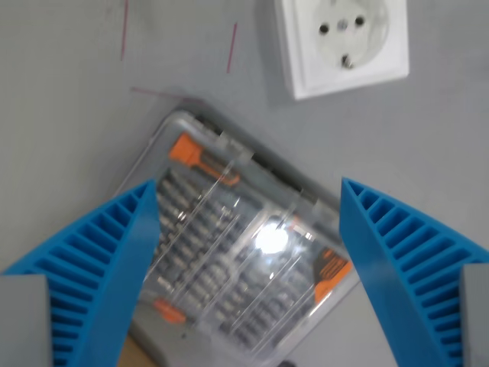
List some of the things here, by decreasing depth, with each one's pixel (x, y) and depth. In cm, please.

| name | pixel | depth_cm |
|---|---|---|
| clear plastic screwdriver kit | [250, 255] | 32.0 |
| white power socket | [327, 46] | 25.1 |

